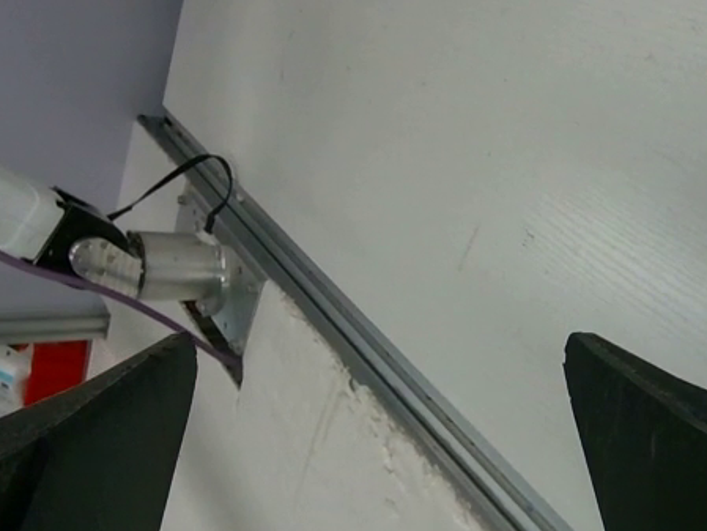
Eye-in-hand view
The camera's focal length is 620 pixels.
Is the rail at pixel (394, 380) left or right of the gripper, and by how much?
Right 0.009 m
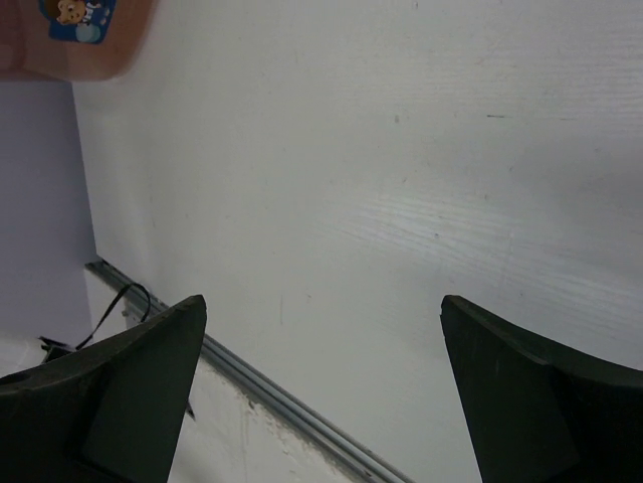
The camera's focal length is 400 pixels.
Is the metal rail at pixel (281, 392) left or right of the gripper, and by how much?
Left 0.042 m
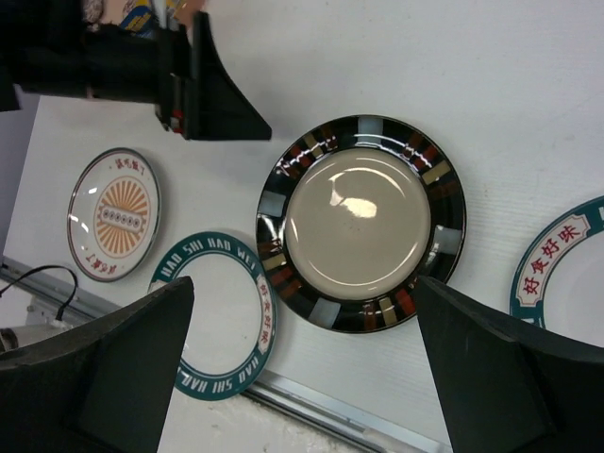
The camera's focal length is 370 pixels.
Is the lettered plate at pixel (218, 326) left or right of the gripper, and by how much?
Left 0.105 m
